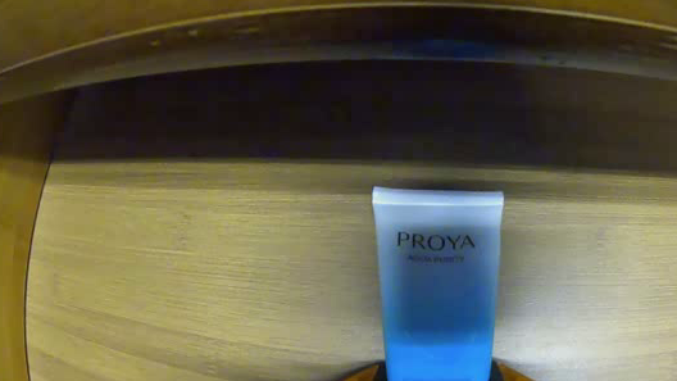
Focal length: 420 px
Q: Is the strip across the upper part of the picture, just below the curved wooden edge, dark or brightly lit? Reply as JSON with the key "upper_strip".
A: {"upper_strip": "dark"}
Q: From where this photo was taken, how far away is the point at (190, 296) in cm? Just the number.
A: 17.8
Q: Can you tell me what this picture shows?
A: A white and blue PROYA tube is seen in front of a light wood-grain surface, with orange gripper tips at the bottom edge and a dark band above.
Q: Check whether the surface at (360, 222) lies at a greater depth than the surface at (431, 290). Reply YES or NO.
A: YES.
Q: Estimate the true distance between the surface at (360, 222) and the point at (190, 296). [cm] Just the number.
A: 8.8
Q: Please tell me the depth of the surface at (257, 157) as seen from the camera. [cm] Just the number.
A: 18.9
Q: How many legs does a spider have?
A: A spider has eight legs.
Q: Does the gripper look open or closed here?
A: It looks closed around an object, though only its tips are in view.
